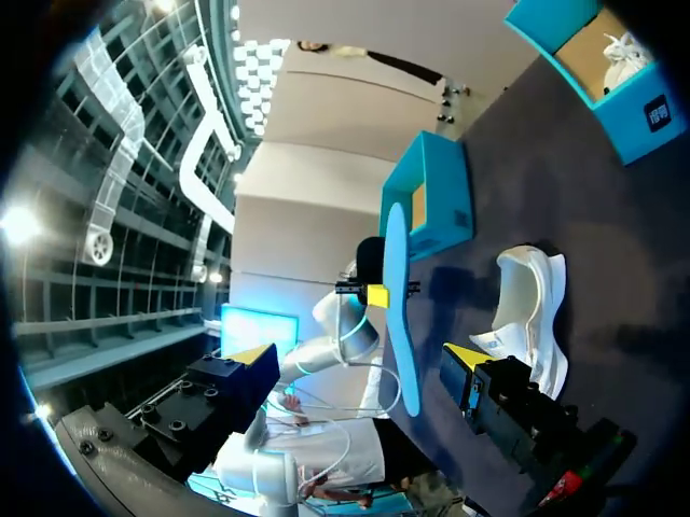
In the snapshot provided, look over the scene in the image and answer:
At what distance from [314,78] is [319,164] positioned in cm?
97.9

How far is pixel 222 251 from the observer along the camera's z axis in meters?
6.636

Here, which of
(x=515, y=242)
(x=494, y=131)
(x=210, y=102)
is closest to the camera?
(x=515, y=242)

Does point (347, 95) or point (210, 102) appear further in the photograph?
point (210, 102)

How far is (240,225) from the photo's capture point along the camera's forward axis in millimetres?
1730

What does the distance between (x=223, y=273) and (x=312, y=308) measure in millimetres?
6196

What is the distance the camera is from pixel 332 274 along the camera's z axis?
2037mm

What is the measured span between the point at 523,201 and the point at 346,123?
2.123m

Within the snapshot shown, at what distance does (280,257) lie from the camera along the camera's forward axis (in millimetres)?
1898

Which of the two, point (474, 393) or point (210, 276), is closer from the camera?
point (474, 393)

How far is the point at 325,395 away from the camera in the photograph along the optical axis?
79.18 inches

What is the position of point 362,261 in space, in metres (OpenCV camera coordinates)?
(0.005, -0.006, 0.377)

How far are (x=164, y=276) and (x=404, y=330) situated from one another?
7179mm

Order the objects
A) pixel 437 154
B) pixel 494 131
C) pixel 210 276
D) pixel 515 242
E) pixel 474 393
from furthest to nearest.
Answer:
1. pixel 210 276
2. pixel 437 154
3. pixel 494 131
4. pixel 515 242
5. pixel 474 393

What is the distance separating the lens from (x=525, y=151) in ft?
1.092

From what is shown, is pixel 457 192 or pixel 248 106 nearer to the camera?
pixel 457 192

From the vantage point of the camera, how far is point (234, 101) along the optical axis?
4.259 metres

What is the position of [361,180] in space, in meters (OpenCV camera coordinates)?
(0.015, -0.779, 1.991)

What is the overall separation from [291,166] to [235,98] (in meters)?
5.088

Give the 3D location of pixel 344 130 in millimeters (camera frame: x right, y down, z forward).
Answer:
(-157, -1354, 2004)

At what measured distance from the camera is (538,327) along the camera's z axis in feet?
0.700

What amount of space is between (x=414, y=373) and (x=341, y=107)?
2.381 metres

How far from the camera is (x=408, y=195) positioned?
0.898 m
